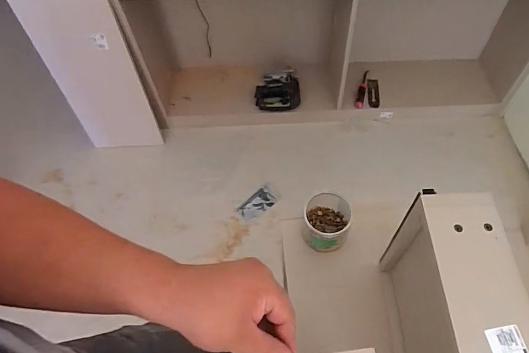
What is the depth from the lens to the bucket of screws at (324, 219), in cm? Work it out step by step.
Edge pixels: (326, 192), (326, 252)
True size across the line of sight ≈ 12.2 cm
Size in pixels = 252 - 192 = 60 px
Focal length ≈ 390 px
Depth = focal length * true size / size in pixels = 390 * 12.2 / 60 = 79.3 cm
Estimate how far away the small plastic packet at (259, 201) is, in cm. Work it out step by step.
Edge pixels: (240, 218), (273, 190)
True size across the line of sight ≈ 17.0 cm
Size in pixels = sqrt((273 - 240)^2 + (218 - 190)^2) = 43 px
Depth = focal length * true size / size in pixels = 390 * 17.0 / 43 = 154.2 cm
